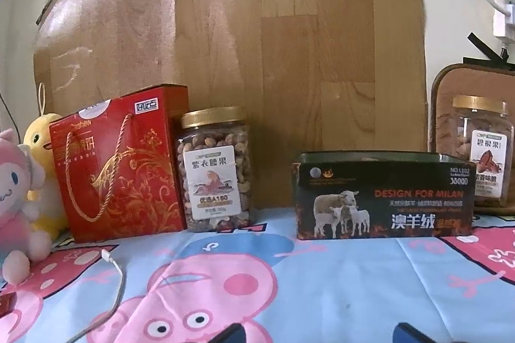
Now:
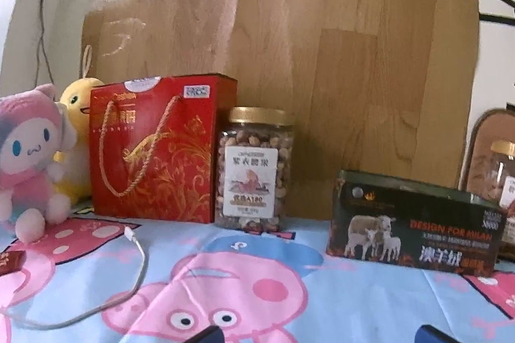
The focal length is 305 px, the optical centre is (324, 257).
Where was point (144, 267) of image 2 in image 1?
[122, 285]
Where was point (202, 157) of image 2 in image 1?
[163, 167]
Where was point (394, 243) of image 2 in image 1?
[362, 216]
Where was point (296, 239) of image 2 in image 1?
[267, 230]
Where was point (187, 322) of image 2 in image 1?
[163, 329]
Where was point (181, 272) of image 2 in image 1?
[156, 282]
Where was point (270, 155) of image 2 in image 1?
[227, 153]
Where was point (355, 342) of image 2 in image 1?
[326, 323]
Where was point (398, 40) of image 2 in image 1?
[340, 15]
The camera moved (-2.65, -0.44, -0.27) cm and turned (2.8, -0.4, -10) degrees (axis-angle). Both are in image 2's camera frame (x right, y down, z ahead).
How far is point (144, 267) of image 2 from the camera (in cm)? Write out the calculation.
In image 1: (122, 285)
Lens distortion: too large to triangulate
Depth by eye ≈ 24.5 cm
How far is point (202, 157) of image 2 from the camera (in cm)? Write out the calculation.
In image 1: (163, 167)
Lens distortion: too large to triangulate
Depth by eye ≈ 33.6 cm
